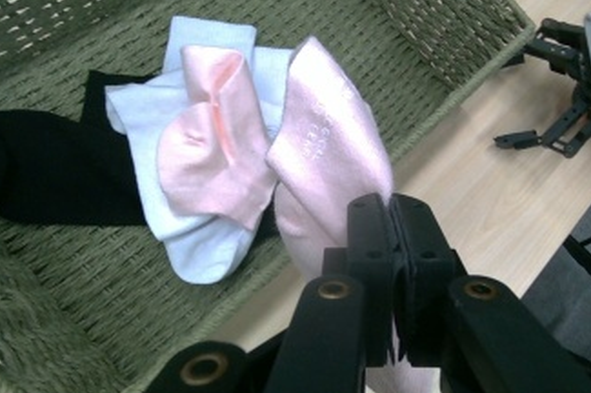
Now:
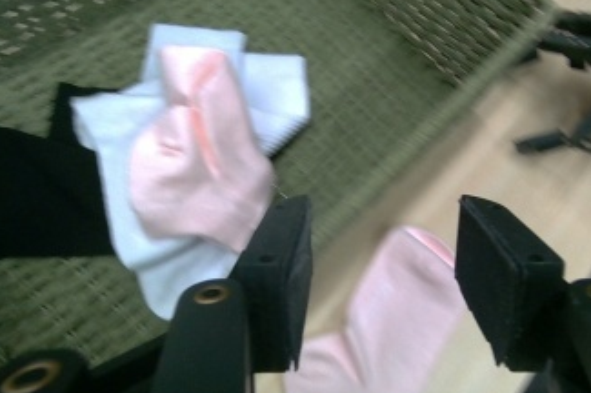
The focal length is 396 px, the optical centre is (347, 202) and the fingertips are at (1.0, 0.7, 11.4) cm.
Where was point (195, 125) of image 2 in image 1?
[215, 119]
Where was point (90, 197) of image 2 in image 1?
[121, 176]
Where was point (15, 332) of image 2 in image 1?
[61, 286]
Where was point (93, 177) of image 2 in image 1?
[124, 159]
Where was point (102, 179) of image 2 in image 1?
[133, 161]
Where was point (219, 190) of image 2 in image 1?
[235, 175]
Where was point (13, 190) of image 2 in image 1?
[54, 166]
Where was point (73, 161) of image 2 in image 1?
[106, 143]
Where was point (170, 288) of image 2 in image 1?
[190, 256]
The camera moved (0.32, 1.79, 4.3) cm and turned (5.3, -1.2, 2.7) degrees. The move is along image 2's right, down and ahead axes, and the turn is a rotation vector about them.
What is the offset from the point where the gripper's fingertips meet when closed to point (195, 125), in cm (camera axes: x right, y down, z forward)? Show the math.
Match in image 1: (215, 119)
Lens distortion: small
Without the rotation = (215, 119) rotated by (-5.3, 1.2, -2.7) degrees = (223, 163)
Shift in y = 163 - 125 = 38 px
Pixels from centre = 163 - 202 = -39 px
Depth = (focal length * move down - pixels from centre * move ahead) / shift = (396 * 1.79 - (-39) * 4.3) / 38 = (708.84 - (-167.7)) / 38 = 876.54 / 38 = 23.1 cm
Right of the camera = (x - centre x) * depth / focal length = (195 - 347) * 23.1 / 396 = -8.9 cm
Down from the camera = (y - centre y) * depth / focal length = (125 - 202) * 23.1 / 396 = -4.5 cm
Offset = (right, down, depth) - fingertips = (-8.9, -4.5, 23.1) - (1.0, 0.7, 11.4) = (-9.9, -5.2, 11.7) cm
Between the fingers? no
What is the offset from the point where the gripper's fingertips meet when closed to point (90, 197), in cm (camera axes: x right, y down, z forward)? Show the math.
Match in image 1: (121, 176)
Lens distortion: small
Without the rotation = (121, 176) rotated by (-5.3, 1.2, -2.7) degrees = (132, 223)
Shift in x = 132 - 90 = 42 px
Pixels from centre = 132 - 347 = -215 px
Depth = (focal length * move right - pixels from centre * move ahead) / shift = (396 * 0.32 - (-215) * 4.3) / 42 = (126.72 - (-924.5)) / 42 = 1051.22 / 42 = 25.0 cm
Right of the camera ~ -16.4 cm
Down from the camera ~ -0.3 cm
Offset = (right, down, depth) - fingertips = (-16.4, -0.3, 25.0) - (1.0, 0.7, 11.4) = (-17.4, -1.0, 13.6) cm
Between the fingers? no
